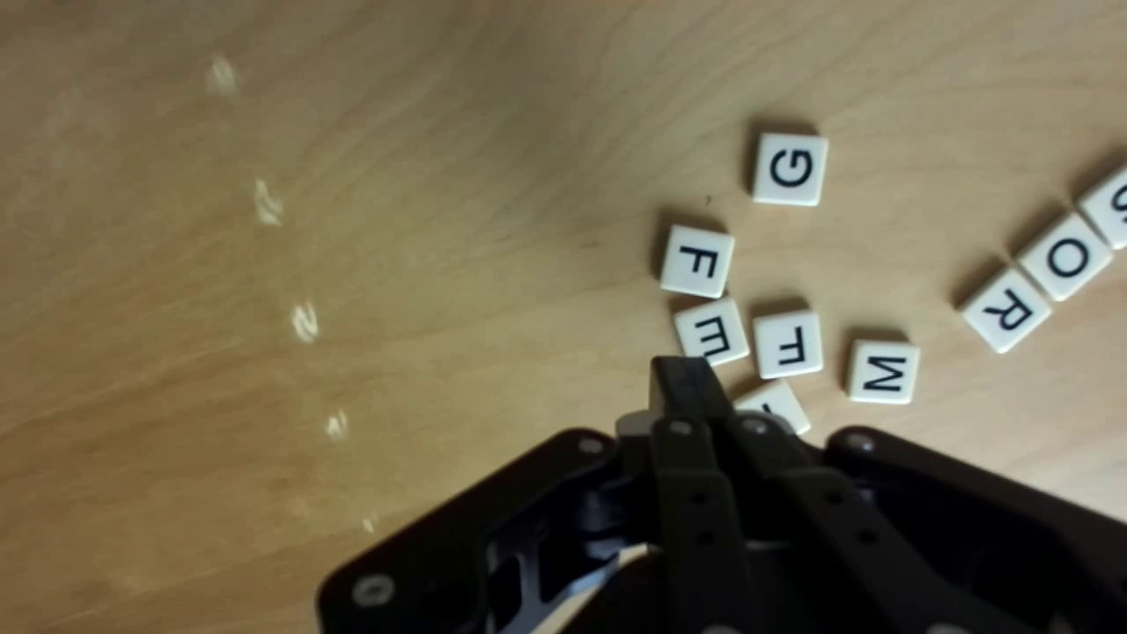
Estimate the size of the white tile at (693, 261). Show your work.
Actual span ≈ 1.9 cm
Endpoints: (664, 256), (729, 268)
Apparent span = √((729 − 664)² + (268 − 256)²) = 66 px
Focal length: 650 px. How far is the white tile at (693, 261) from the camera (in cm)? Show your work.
Depth = focal length × actual span / apparent span = 650 × 1.9 / 66 = 18.7 cm
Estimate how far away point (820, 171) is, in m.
0.178
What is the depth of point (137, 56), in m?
0.184
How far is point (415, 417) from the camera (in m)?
0.207
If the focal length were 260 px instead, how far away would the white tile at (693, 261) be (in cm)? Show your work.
Depth = focal length × actual span / apparent span = 260 × 1.9 / 66 = 7.5 cm
